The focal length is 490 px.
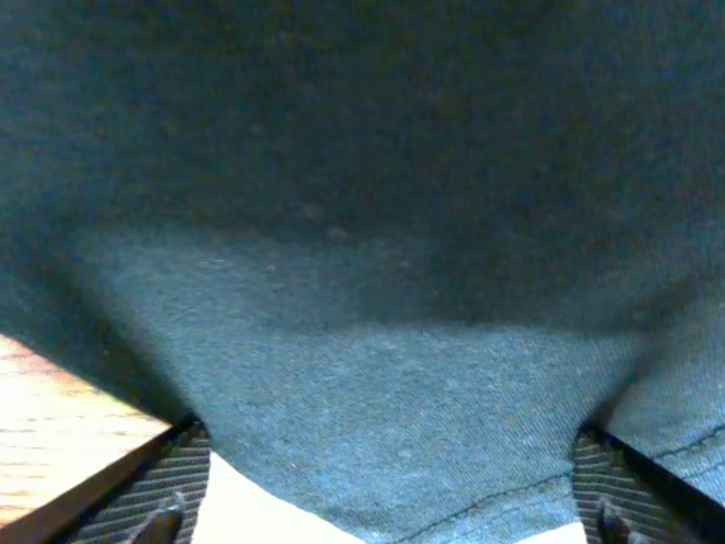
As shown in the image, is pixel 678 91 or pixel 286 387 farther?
pixel 286 387

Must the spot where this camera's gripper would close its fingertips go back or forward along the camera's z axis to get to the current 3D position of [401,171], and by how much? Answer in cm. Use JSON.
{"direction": "back", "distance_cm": 2.4}

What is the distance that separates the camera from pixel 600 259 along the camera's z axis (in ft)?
0.249

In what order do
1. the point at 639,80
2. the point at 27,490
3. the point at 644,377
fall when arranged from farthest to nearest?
the point at 27,490 > the point at 644,377 > the point at 639,80

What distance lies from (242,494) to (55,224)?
7.1cm

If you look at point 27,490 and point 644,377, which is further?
point 27,490

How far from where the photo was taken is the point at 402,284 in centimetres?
8.3

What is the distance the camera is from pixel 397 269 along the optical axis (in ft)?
0.266

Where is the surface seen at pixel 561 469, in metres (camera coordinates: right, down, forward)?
(0.043, 0.043, 0.103)

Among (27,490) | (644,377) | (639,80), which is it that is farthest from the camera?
(27,490)

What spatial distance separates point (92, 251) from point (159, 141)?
2.4 centimetres

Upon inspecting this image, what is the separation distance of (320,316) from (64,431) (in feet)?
0.193

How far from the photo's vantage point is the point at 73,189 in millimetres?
76

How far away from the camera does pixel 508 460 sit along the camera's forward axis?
0.336 ft

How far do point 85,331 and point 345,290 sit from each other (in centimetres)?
4.7

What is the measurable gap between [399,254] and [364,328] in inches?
0.70

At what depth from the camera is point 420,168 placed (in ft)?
0.231

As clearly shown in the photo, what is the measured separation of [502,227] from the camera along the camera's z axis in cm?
7.5

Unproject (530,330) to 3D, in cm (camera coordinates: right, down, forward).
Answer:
(3.0, 1.0, 8.6)

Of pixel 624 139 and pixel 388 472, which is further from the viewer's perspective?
pixel 388 472

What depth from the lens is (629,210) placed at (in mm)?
71

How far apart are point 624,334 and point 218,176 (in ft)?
0.244

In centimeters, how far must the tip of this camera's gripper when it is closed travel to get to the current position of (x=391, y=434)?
0.6

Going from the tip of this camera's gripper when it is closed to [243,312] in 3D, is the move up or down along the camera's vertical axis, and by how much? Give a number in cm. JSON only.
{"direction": "up", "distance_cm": 2.7}

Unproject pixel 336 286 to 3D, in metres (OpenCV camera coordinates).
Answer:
(-0.004, 0.002, 0.084)

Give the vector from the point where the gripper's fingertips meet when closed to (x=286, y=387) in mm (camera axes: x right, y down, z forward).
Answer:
(-20, -12, 1)

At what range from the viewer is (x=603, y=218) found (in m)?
0.072
